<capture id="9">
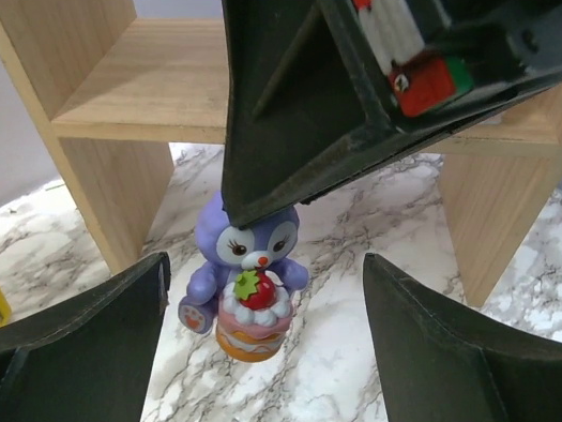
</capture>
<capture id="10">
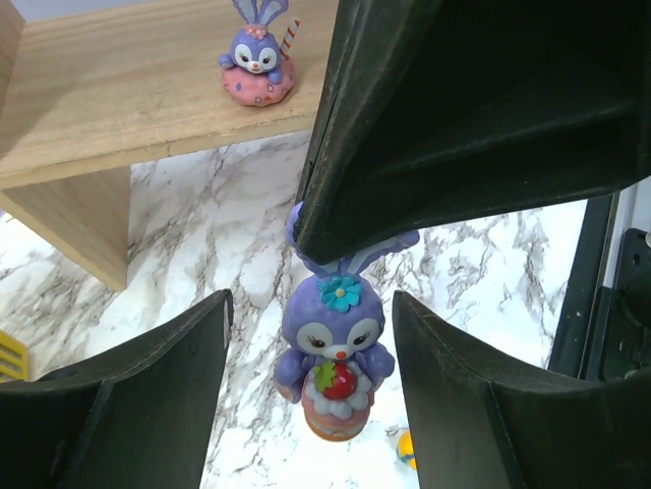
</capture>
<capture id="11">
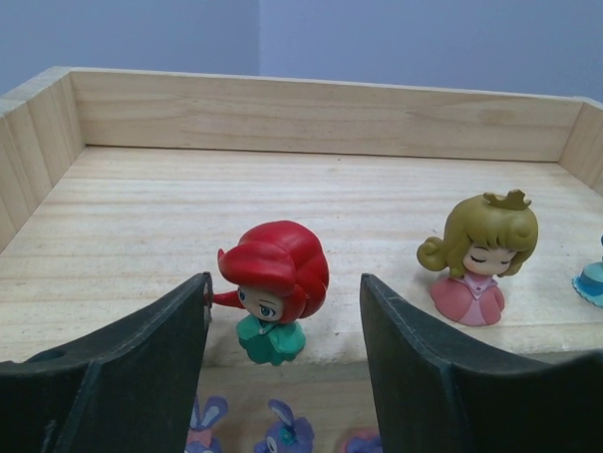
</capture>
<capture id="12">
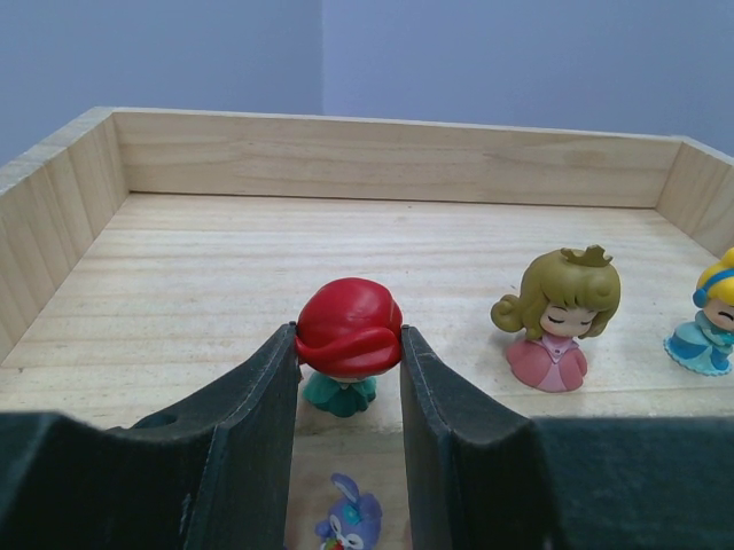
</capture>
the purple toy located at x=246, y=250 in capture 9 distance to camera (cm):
13.6
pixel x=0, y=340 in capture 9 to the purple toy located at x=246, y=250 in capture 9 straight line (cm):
7.3
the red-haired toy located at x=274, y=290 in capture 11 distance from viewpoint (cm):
11.7
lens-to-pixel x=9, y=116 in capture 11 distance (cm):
19.0
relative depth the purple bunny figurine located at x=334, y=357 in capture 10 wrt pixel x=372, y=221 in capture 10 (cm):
3.3
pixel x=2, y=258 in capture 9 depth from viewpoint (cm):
50.0
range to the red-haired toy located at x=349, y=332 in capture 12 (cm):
13.2
